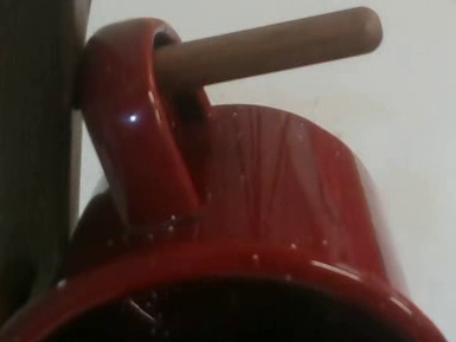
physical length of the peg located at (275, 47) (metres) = 0.04
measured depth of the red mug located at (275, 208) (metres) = 0.14
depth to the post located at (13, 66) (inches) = 5
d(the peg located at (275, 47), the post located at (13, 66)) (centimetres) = 5
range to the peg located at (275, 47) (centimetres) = 13
